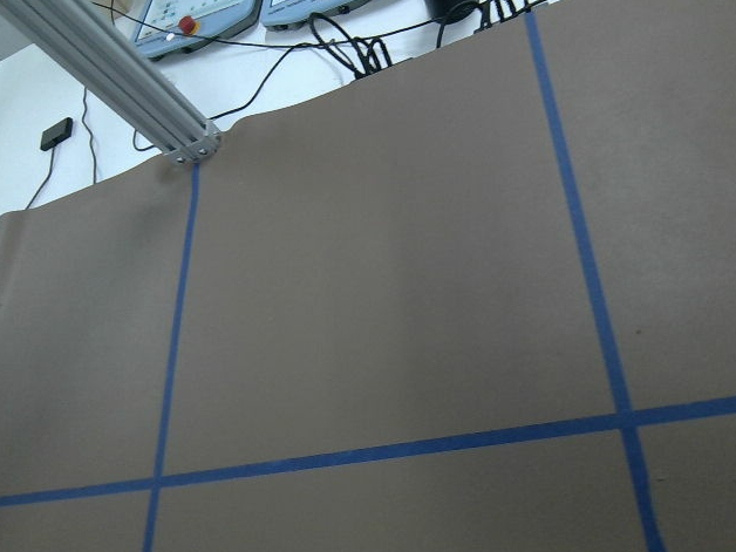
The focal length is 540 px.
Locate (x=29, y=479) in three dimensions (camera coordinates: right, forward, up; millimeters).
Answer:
(-311, 496, -188)

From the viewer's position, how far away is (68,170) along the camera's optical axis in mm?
854

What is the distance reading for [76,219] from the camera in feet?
2.06

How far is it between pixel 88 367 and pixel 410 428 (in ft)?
1.09

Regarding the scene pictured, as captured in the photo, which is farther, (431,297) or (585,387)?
(431,297)

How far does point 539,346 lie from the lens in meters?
0.38

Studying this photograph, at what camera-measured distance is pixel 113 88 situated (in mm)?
508

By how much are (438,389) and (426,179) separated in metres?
0.19

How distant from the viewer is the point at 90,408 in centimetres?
50.5

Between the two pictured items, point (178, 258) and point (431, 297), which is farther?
point (178, 258)

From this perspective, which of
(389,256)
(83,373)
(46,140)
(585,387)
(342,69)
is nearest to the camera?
(585,387)

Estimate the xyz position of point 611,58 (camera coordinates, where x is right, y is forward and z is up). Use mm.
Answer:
(208, 461, 187)

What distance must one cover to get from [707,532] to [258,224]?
42.1 centimetres

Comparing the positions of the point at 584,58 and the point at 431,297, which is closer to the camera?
the point at 431,297

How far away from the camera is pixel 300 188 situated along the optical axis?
0.53m

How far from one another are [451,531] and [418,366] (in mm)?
115

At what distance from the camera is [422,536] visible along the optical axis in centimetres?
36.0

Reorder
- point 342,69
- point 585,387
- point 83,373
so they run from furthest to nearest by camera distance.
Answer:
1. point 342,69
2. point 83,373
3. point 585,387

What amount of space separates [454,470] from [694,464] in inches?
5.76

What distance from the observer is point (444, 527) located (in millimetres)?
357

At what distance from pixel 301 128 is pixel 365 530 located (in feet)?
1.26

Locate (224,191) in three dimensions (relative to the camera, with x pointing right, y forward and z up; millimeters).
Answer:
(-149, 560, 87)

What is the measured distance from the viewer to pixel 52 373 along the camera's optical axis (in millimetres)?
541
